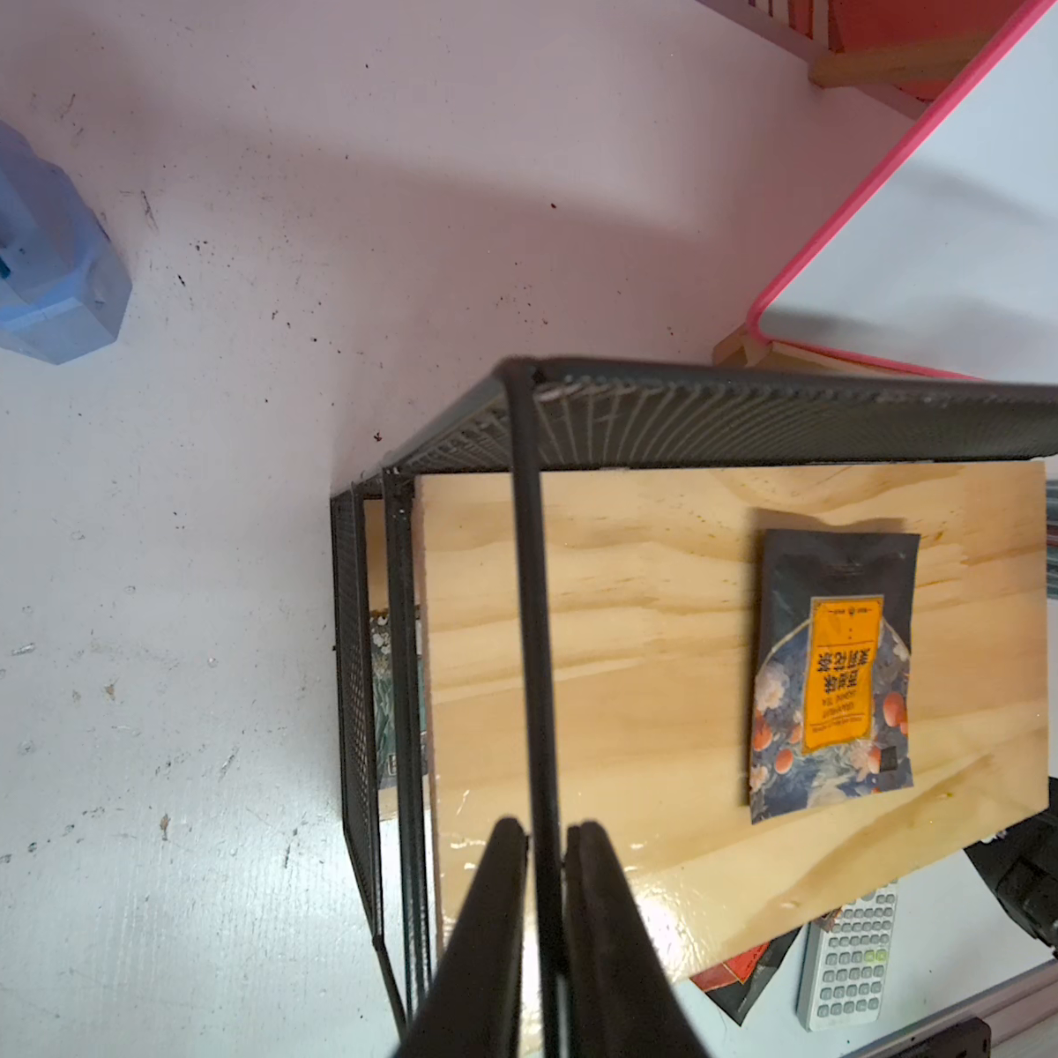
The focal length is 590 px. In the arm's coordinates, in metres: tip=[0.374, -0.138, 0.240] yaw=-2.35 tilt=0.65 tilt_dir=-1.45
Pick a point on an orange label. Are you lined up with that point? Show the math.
Orange label: at (832, 674)
Spot straight below the gripper: (433, 731)
Gap right in the picture ≈ 0.143 m
Gap up in the picture ≈ 0.002 m
Picture right, in the arm's axes = (cos(yaw), sin(yaw)) = (cos(-2.35), sin(-2.35)) = (-0.703, -0.711)
Picture up, in the arm's axes = (-sin(yaw), cos(yaw)) = (0.711, -0.703)
Move = gap right × picture right + gap up × picture up = 0.143 × (-0.703, -0.711) + 0.002 × (0.711, -0.703) = (-0.099, -0.103) m
Target = tip + move = (0.374, -0.138) + (-0.099, -0.103) = (0.275, -0.241) m
Distance to move = √((-0.099)² + (-0.103)²) = 0.143 m
Lined up (within 0.02 m)? 0.143 ≥ 0.02, so no
